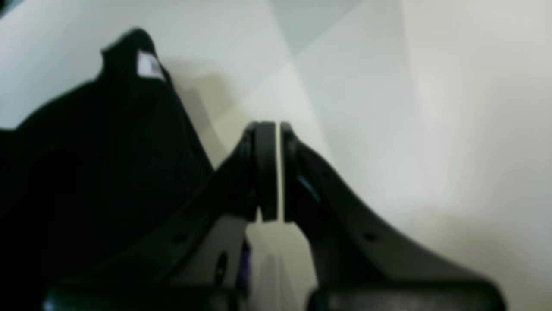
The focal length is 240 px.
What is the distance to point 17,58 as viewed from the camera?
0.313 meters

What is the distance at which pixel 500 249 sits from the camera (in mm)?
161

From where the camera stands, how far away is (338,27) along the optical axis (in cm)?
26.8

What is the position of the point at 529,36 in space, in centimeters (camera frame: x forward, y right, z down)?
(23.3, 25.6, -12.0)

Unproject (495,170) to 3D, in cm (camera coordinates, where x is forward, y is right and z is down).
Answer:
(18.6, 17.4, 1.2)

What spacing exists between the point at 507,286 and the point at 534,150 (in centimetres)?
11.4

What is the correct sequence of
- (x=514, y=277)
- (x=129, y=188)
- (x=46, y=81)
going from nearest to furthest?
(x=514, y=277) < (x=129, y=188) < (x=46, y=81)

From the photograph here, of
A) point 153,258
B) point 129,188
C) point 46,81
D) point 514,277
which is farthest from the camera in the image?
point 46,81

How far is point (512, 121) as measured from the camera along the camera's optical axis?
0.201 metres

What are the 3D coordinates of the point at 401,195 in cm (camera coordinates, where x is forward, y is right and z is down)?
(18.5, 9.8, 3.1)

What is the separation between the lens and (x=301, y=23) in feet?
0.911

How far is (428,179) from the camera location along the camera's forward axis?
0.618 ft

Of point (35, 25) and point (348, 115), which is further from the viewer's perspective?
point (35, 25)

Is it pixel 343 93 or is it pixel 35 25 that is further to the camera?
pixel 35 25

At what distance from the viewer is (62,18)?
33.1cm

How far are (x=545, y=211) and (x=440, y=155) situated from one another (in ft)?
0.256

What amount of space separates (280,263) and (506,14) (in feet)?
1.121

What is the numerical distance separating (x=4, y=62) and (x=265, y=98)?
376 mm

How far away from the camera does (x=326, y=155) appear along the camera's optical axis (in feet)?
0.676

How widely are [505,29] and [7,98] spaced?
58.3 centimetres

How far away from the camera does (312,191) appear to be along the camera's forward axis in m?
0.078

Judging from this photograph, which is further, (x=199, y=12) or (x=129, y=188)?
(x=199, y=12)

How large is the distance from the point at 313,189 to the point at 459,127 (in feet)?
0.650
